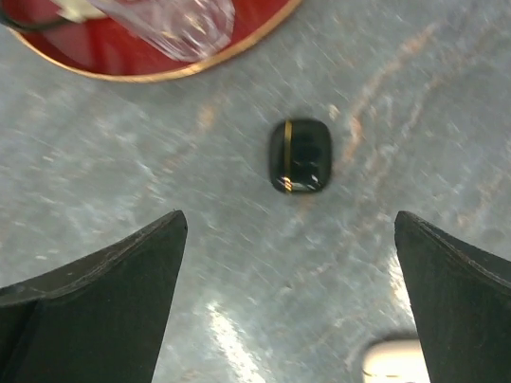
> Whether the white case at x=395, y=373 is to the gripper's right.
Yep.
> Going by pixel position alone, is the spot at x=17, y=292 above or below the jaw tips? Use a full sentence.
The spot at x=17, y=292 appears below the jaw tips in the image.
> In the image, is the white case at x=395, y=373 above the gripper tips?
Nope.
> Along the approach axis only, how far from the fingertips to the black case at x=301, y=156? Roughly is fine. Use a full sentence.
For the fingertips to be even with the black case at x=301, y=156, the arm must advance 9 cm.
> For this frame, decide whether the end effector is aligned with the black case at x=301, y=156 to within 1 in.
Nope.
